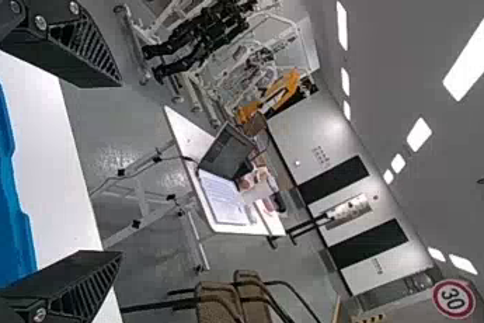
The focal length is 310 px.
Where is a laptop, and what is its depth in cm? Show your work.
Location: (230, 150)
Edge pixels: (224, 223), (227, 123)
Apparent size = sqrt((227 - 224)^2 + (223 - 123)^2) = 100 px
Physical size ≈ 40.7 cm
Depth = focal length * physical size / apparent size = 310 * 40.7 / 100 = 126.2 cm
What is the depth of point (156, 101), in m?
3.281
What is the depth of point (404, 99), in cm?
463.1
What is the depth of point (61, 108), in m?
0.608
